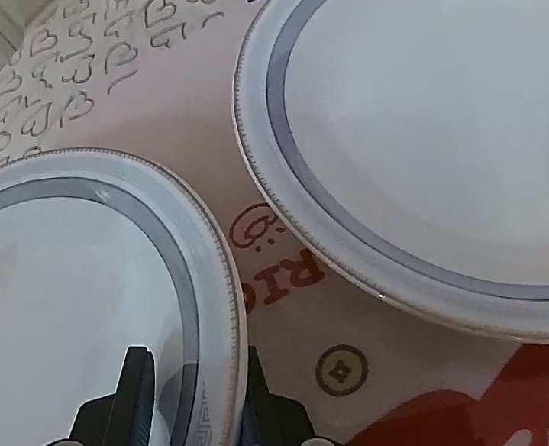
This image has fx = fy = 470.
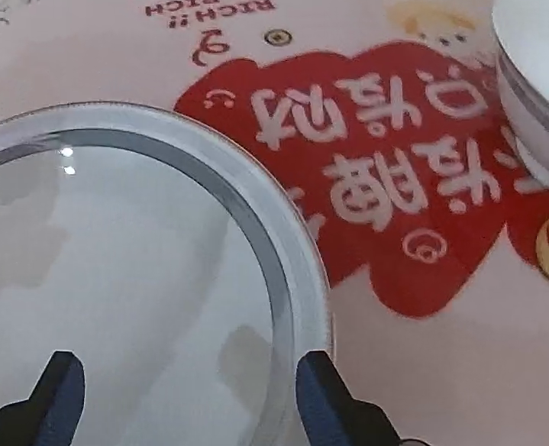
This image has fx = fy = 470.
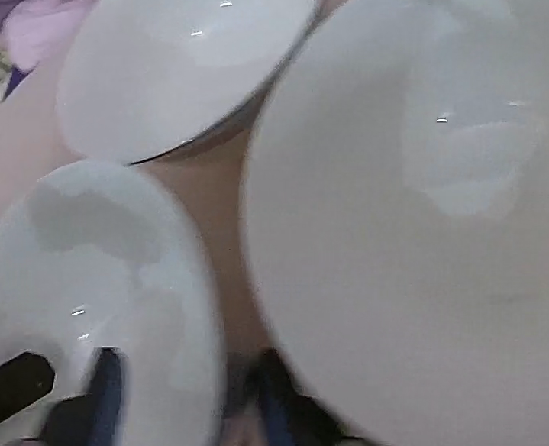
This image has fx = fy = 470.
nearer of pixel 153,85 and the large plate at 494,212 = large plate at 494,212
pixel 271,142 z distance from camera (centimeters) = 11.6
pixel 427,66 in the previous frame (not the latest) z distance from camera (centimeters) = 26.8
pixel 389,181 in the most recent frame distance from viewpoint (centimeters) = 12.3
